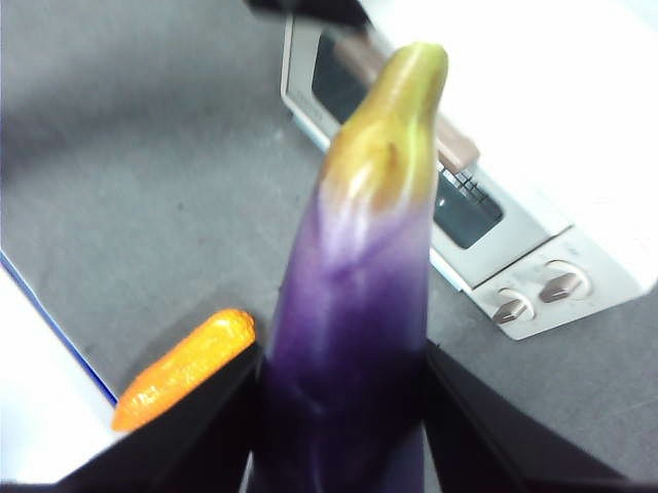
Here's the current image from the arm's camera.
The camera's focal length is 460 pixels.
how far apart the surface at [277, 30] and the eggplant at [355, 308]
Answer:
About 58.6 centimeters
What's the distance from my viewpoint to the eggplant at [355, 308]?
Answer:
About 8.9 centimeters
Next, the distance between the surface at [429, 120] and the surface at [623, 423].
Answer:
About 50.7 centimeters
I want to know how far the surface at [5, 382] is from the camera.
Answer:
About 39.6 centimeters
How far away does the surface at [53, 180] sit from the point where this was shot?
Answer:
About 47.2 centimeters
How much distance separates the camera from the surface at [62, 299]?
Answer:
About 43.0 centimeters
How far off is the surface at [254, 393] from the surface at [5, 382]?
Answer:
About 40.0 centimeters
